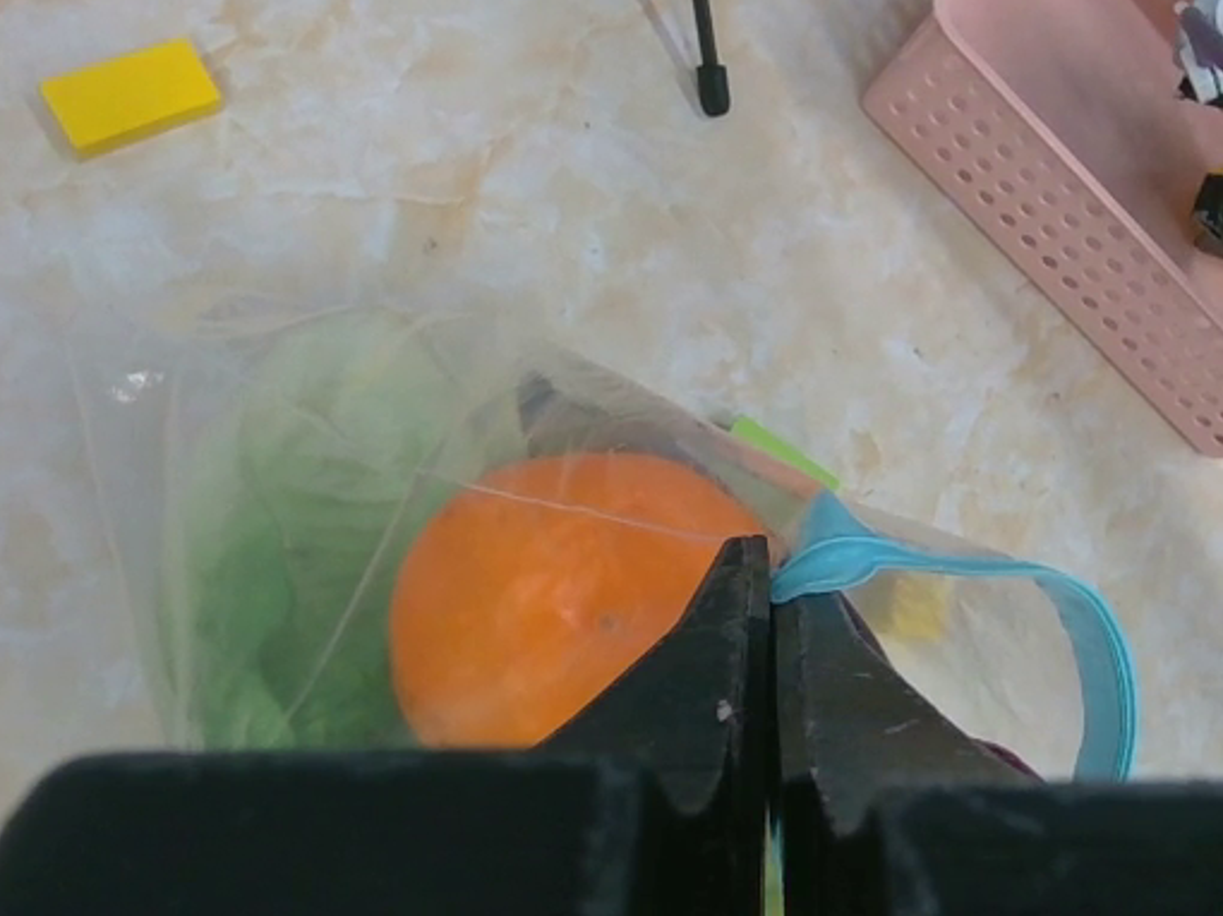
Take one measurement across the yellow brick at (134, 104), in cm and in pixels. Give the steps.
Physical size ~ 2.9 cm
Edge pixels: (119, 58), (145, 138)
Apparent size = sqrt((145 - 119)**2 + (138 - 58)**2) = 84 px
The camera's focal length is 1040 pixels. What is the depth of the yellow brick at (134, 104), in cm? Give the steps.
Distance from the camera = focal length * physical size / apparent size = 1040 * 2.9 / 84 = 35.9 cm
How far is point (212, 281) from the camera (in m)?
0.366
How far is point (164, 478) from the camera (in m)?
0.351
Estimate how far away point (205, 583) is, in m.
0.354
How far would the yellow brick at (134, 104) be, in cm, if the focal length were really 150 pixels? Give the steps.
Distance from the camera = focal length * physical size / apparent size = 150 * 2.9 / 84 = 5.2 cm
